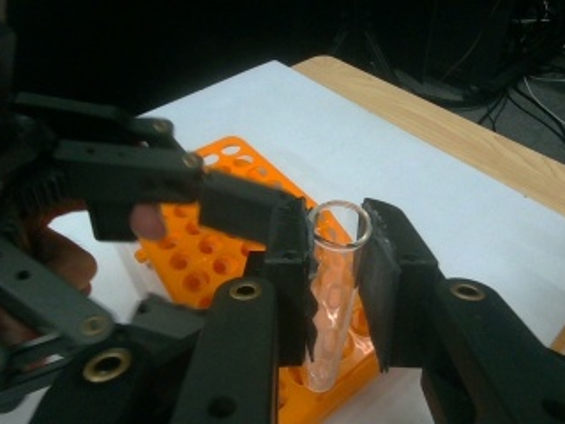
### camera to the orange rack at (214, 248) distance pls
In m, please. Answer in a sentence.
Relative to the camera, the orange rack at (214, 248) sits at a depth of 0.277 metres.

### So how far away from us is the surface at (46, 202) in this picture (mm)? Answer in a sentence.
The surface at (46, 202) appears at a camera distance of 138 millimetres.

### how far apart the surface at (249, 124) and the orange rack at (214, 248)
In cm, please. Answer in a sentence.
A straight line from the surface at (249, 124) to the orange rack at (214, 248) would be 22.9 centimetres long.

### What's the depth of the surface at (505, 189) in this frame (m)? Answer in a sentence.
The surface at (505, 189) is at a depth of 0.349 metres.

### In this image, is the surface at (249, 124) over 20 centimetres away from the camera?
yep

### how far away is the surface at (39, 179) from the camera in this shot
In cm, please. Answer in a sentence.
The range from the camera to the surface at (39, 179) is 13.2 centimetres.

